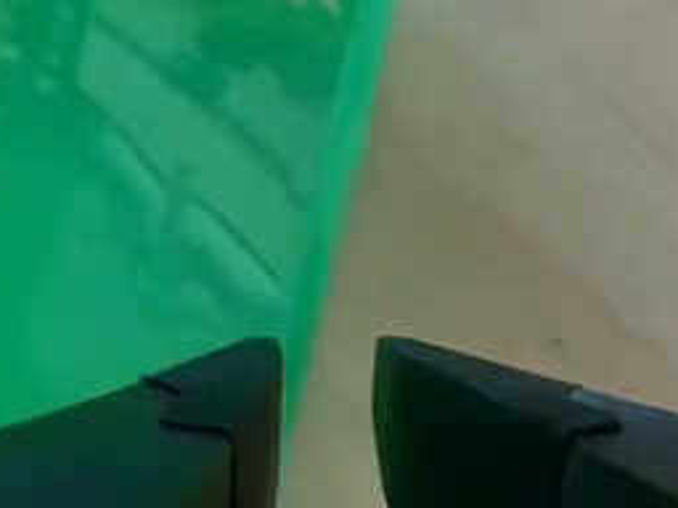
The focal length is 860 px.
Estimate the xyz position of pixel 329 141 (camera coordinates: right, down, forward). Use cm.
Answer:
(-0.2, -2.2, 16.9)

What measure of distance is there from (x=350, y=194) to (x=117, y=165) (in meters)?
0.05

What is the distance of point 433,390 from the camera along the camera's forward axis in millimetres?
88

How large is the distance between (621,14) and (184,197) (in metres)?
0.09

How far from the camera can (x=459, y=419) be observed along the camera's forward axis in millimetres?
81

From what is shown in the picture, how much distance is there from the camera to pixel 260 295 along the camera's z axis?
18.2 cm

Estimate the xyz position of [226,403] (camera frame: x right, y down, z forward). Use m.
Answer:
(-0.011, 0.014, 0.079)

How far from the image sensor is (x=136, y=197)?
0.19 meters

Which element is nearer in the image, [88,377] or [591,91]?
[591,91]

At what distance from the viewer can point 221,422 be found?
0.07 m

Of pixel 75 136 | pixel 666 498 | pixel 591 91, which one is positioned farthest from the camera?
pixel 75 136

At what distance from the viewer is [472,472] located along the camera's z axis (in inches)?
2.94

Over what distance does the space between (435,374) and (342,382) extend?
0.315 ft

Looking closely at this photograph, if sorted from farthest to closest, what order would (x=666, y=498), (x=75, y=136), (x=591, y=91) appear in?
(x=75, y=136) → (x=591, y=91) → (x=666, y=498)

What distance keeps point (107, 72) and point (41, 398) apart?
7.7 cm

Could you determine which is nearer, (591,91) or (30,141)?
(591,91)

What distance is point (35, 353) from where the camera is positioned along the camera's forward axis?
0.641ft

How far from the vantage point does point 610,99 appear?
16.4 cm

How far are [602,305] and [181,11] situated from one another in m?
0.10

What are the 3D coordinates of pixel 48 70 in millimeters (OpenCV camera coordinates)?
(-66, -42, 188)

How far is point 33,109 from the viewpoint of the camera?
0.19 meters
